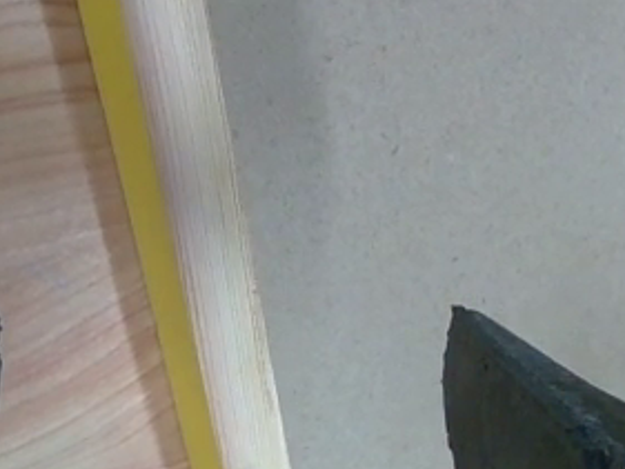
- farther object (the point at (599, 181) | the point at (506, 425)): The point at (599, 181)
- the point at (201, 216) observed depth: 17.6 cm
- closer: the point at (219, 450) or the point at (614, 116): The point at (219, 450)
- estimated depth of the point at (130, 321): 19.3 cm
